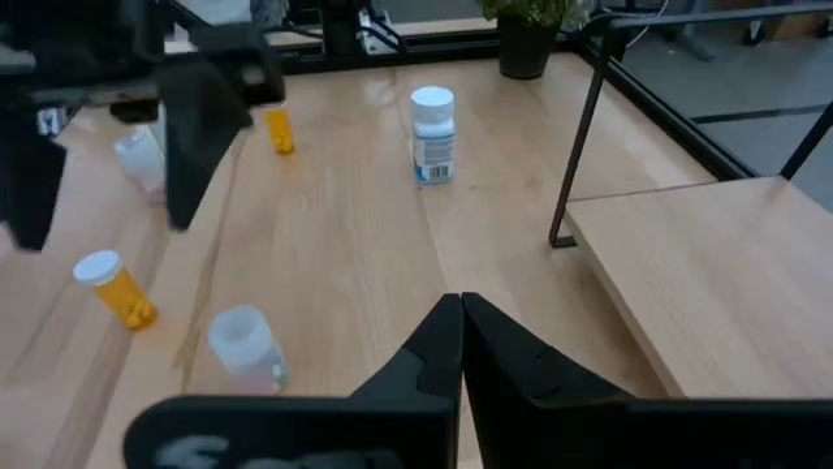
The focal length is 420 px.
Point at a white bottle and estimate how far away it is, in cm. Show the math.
Position in the image: (432, 98)
Opposite edges: (432, 86), (435, 182)
Size in the image = √((435 - 432)² + (182 - 86)²) = 96 px
Physical size ≈ 9.1 cm
Depth = focal length × physical size / size in the image = 420 × 9.1 / 96 = 39.8 cm
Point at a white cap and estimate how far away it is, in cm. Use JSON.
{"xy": [96, 269], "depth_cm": 27.0}
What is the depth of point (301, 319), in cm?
31.3
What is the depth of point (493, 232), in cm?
37.5
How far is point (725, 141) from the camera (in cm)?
200.7
